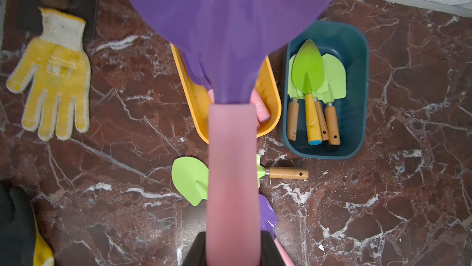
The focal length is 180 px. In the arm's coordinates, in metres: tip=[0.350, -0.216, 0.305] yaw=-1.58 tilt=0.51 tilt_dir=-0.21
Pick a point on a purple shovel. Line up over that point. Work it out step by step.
Purple shovel: at (233, 161)
Going straight down, the gripper lands at: (234, 240)
Offset right in the picture ≈ -0.003 m
Offset up in the picture ≈ 0.042 m
Picture right, in the arm's axes = (cos(yaw), sin(yaw)) = (cos(-1.58), sin(-1.58)) = (-0.009, -1.000)
Picture up, in the arm's axes = (-sin(yaw), cos(yaw)) = (1.000, -0.009)
Move = offset right × picture right + offset up × picture up = -0.003 × (-0.009, -1.000) + 0.042 × (1.000, -0.009) = (0.042, 0.003) m
Goal = tip + move = (0.350, -0.216) + (0.042, 0.003) = (0.392, -0.213) m
Length of the move = √(0.042² + 0.003²) = 0.042 m
Lined up before moving (within 0.02 m)? 0.042 ≥ 0.02, so no
